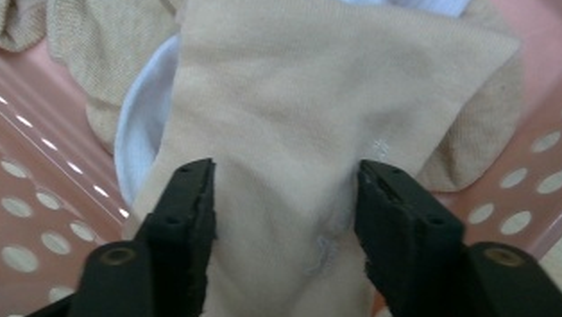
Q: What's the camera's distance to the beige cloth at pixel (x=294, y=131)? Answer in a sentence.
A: The beige cloth at pixel (x=294, y=131) appears at a camera distance of 10.3 cm.
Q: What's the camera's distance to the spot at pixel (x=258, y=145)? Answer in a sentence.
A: The spot at pixel (x=258, y=145) appears at a camera distance of 10.5 cm.
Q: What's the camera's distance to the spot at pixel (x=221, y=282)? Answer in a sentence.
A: The spot at pixel (x=221, y=282) appears at a camera distance of 9.7 cm.
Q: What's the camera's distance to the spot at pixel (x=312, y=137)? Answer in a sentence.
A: The spot at pixel (x=312, y=137) appears at a camera distance of 10.3 cm.
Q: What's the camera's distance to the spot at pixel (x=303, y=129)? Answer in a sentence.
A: The spot at pixel (x=303, y=129) appears at a camera distance of 10.3 cm.
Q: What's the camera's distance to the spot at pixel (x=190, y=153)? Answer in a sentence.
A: The spot at pixel (x=190, y=153) appears at a camera distance of 11.3 cm.
